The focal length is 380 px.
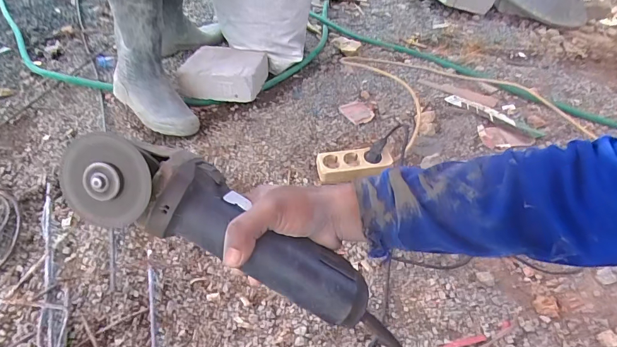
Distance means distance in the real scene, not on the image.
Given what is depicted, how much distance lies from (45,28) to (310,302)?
130.8 centimetres

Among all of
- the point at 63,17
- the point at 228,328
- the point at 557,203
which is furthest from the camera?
the point at 63,17

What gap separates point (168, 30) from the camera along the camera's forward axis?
1.036m

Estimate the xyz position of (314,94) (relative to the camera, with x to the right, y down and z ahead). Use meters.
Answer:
(0.016, -0.215, 1.026)

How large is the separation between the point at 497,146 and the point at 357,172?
1.237 feet

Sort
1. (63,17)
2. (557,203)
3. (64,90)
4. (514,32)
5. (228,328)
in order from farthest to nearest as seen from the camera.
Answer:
(514,32), (63,17), (64,90), (228,328), (557,203)

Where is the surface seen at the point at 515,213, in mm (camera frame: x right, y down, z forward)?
(169, 33, 307)

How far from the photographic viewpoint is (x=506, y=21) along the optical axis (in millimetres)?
1581

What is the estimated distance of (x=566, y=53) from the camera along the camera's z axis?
1.356m

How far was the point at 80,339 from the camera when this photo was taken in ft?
1.750

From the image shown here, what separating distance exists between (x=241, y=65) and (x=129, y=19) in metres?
0.255

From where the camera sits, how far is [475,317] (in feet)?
1.911

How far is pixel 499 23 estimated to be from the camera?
1.571 metres

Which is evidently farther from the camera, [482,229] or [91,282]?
[91,282]

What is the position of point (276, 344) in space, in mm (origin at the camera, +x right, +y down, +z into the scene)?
(-46, 247, 543)

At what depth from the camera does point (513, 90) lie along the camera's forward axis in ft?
3.614

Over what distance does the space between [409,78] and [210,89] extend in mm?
612

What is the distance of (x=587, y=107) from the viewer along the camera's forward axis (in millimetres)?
1054

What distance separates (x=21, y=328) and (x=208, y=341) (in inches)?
10.55

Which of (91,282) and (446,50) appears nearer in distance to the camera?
(91,282)

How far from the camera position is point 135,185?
0.984 feet

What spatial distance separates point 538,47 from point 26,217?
1630mm

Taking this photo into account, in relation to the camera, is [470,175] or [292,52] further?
[292,52]
